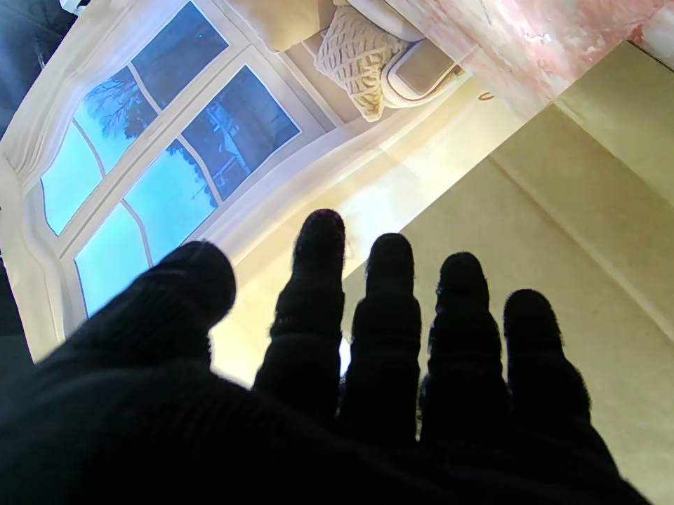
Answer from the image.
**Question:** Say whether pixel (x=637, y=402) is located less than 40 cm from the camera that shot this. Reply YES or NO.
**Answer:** YES

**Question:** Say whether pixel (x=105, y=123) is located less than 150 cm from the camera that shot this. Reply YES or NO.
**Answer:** YES

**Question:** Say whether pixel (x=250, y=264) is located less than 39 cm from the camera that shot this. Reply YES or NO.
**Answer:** NO

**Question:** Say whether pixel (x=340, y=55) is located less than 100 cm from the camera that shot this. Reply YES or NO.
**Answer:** YES

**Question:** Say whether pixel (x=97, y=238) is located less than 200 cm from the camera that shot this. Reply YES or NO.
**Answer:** YES

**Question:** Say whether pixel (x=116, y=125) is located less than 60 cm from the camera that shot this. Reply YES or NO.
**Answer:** NO

